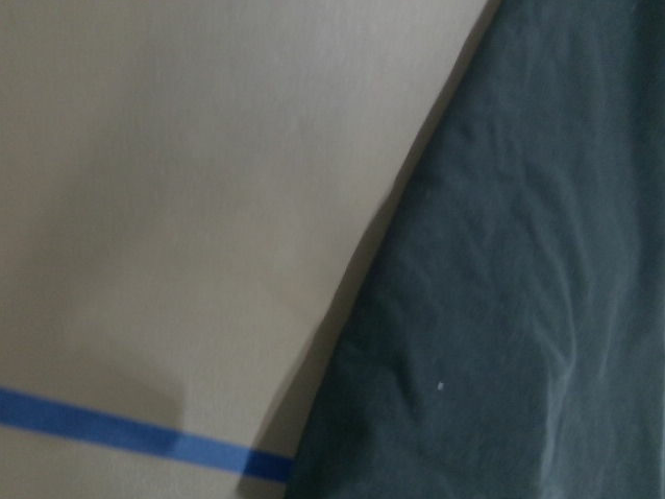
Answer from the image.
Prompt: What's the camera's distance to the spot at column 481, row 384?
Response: 23.0 cm

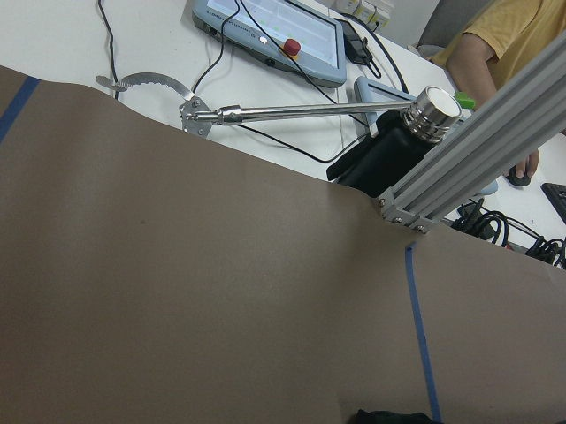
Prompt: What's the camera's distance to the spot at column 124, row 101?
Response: 53.6 cm

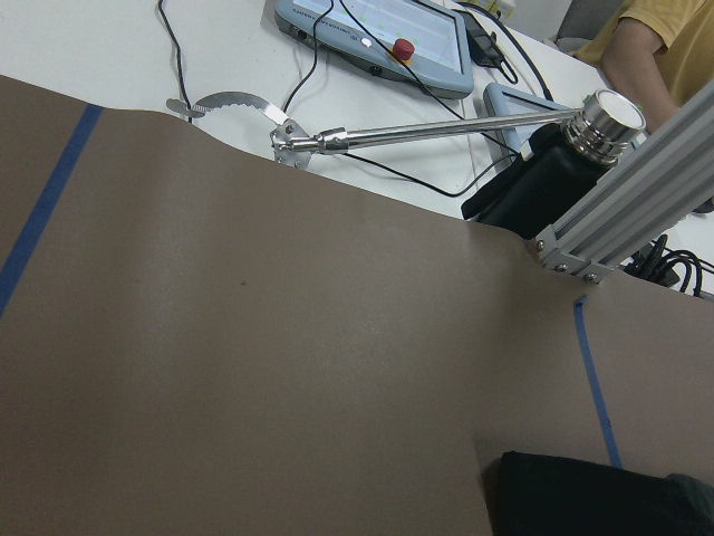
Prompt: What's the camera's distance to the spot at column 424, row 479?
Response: 30.2 cm

